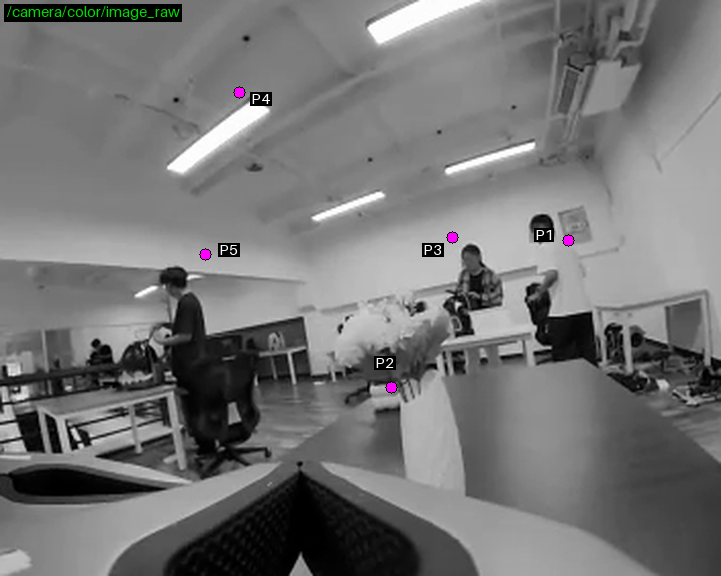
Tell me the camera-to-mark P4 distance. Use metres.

2.76 m

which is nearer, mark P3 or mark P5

mark P5

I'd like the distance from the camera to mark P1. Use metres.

4.52 m

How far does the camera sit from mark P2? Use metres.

0.93 m

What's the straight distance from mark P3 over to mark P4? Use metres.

3.87 m

